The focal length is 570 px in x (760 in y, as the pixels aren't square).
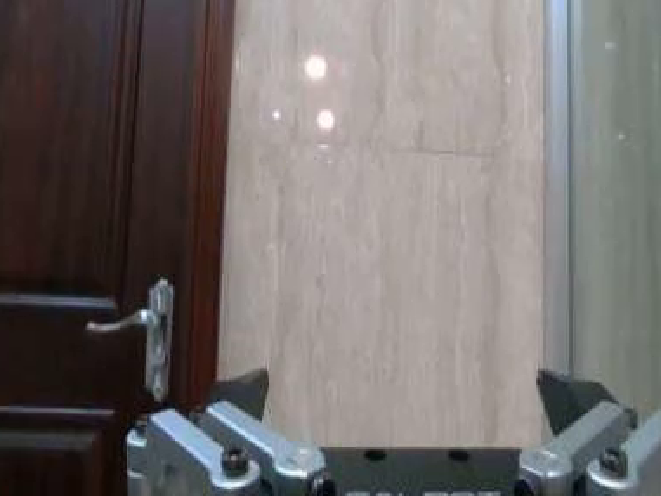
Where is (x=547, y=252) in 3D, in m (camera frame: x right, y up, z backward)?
(0.352, -0.005, -0.889)

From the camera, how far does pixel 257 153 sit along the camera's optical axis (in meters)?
0.92

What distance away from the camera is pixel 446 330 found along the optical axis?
89.9 cm

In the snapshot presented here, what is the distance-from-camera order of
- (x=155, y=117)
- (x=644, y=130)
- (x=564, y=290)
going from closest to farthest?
1. (x=644, y=130)
2. (x=564, y=290)
3. (x=155, y=117)

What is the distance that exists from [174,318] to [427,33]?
56.3cm

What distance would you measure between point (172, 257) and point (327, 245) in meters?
0.28

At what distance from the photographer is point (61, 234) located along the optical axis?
1.01 metres

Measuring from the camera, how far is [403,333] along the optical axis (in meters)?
0.90

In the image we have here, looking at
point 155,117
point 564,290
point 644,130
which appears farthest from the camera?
point 155,117

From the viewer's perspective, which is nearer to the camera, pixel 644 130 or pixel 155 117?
pixel 644 130

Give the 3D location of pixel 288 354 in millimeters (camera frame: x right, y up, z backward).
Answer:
(-62, -123, -899)

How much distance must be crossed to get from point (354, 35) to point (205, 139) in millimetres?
273

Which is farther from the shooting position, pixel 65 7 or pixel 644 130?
pixel 65 7

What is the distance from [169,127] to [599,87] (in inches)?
28.32

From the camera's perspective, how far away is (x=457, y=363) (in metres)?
0.90

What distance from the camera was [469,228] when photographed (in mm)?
906

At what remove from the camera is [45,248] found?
1.01 metres

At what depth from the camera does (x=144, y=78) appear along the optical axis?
1019 millimetres

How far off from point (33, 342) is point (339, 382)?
52.9 cm

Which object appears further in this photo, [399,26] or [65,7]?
[65,7]

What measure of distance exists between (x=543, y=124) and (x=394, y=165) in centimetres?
25.7

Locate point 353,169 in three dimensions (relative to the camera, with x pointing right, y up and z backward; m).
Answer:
(0.039, 0.097, -0.913)

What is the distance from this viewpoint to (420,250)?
2.968 feet
